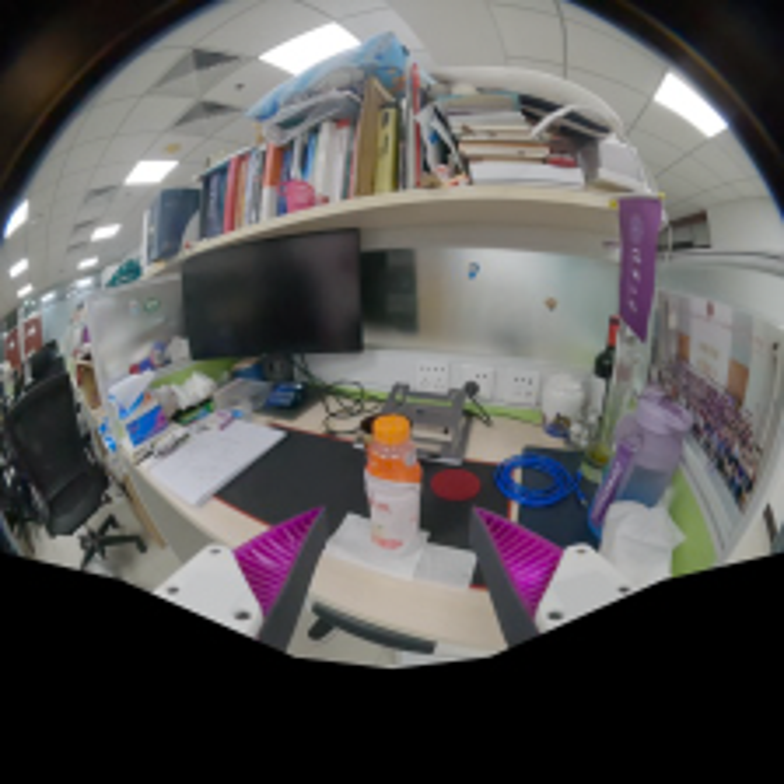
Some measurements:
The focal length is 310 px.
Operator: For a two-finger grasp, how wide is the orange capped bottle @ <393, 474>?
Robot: Something like 5.9 cm.
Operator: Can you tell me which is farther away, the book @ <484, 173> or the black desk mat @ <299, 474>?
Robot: The farther one is the black desk mat.
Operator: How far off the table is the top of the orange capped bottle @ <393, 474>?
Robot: It reaches 19.7 cm.
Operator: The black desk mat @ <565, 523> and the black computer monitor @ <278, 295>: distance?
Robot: Somewhere around 80.5 cm.
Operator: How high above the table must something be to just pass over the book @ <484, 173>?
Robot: Its top is 54.5 cm up.
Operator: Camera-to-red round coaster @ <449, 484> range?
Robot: Close to 51.0 cm.
